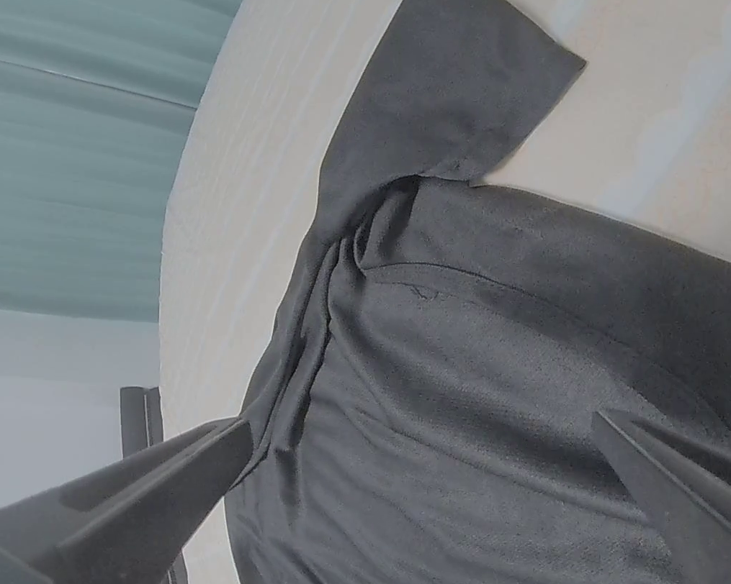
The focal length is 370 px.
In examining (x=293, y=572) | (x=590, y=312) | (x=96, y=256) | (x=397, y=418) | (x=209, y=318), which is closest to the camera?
(x=590, y=312)

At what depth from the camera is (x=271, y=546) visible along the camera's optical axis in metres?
0.338

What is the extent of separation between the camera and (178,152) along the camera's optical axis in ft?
5.166

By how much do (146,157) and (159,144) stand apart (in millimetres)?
99

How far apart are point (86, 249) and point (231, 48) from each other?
162.6 centimetres

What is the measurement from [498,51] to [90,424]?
2829 millimetres

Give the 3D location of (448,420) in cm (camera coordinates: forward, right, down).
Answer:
(16.9, 3.7, 6.0)

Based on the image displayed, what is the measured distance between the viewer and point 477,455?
15.2 cm

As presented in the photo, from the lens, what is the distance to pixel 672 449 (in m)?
0.062

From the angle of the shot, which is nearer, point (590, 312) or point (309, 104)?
point (590, 312)

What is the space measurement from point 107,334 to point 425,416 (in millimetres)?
2721

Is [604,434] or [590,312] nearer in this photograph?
[604,434]

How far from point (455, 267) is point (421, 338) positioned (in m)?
0.041

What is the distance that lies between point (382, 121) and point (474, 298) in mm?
95

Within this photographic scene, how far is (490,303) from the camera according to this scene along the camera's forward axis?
0.153m

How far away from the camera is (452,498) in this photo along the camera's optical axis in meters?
0.166

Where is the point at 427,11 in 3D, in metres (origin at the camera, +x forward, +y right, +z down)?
(0.144, 0.027, -0.131)

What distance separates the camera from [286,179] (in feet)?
1.184

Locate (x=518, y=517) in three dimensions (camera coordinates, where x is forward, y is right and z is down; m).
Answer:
(0.136, 0.060, 0.095)

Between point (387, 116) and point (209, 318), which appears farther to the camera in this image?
point (209, 318)

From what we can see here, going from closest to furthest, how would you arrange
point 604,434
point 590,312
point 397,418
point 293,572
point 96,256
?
point 604,434 < point 590,312 < point 397,418 < point 293,572 < point 96,256

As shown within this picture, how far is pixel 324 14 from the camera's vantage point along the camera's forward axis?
33.9 centimetres

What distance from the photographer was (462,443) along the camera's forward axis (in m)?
0.160
